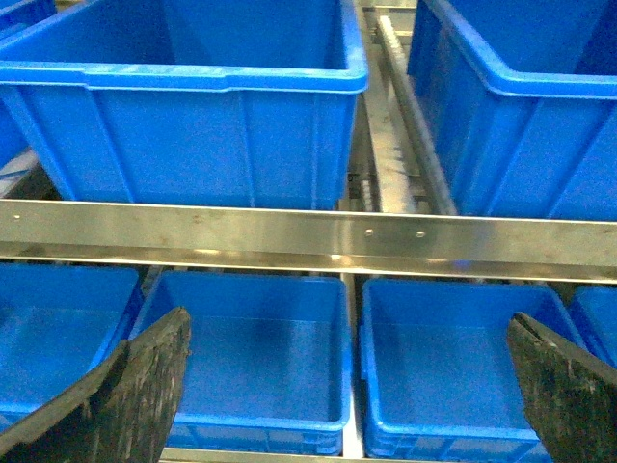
The 3D distance between point (600, 100) and point (302, 125) comes to 10.5 inches.
The 3D distance between point (316, 167) and point (67, 74) comes to 9.3 inches.
The 3D distance between point (317, 40) and point (337, 158) comes to 16.2 inches.
In camera coordinates, point (316, 167) has a depth of 15.4 inches.
Relative to the camera, point (302, 125) sits at a depth of 14.3 inches.
Seen from the camera, point (600, 100) lies at a depth of 13.3 inches.
Point (337, 158) is at a depth of 15.2 inches.
